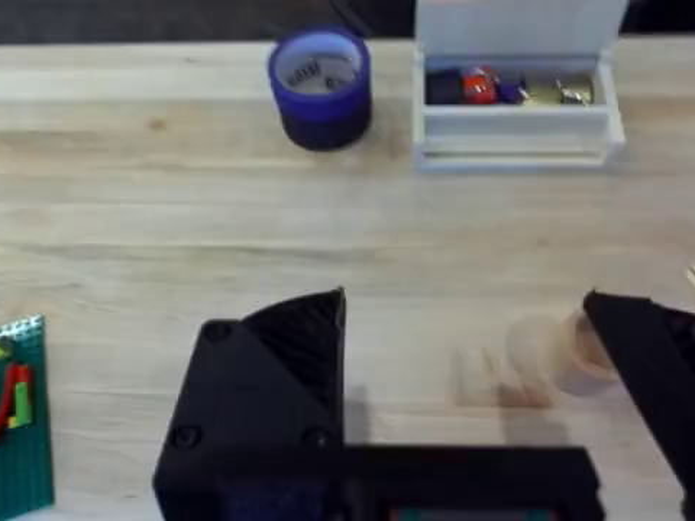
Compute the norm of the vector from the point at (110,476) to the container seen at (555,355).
It's about 35.1 cm.
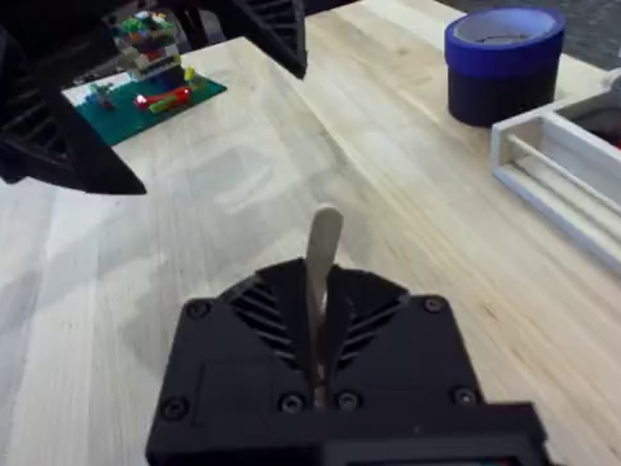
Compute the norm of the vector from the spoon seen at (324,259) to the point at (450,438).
It's about 8.9 cm.
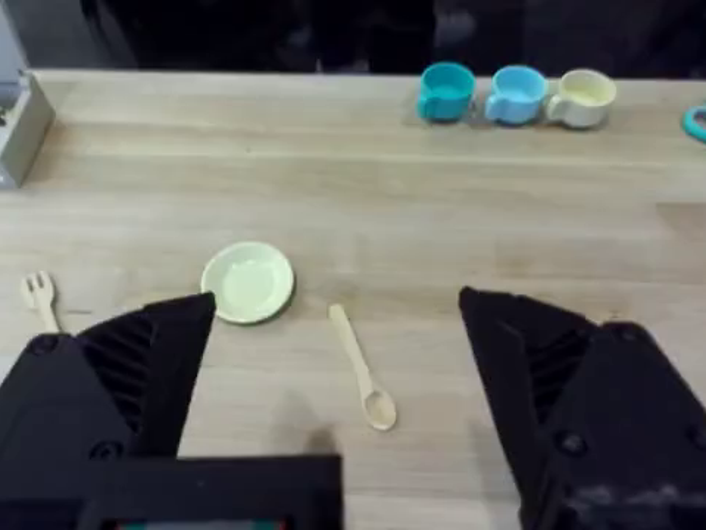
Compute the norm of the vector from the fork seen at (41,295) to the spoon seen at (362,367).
It's about 28.7 cm.
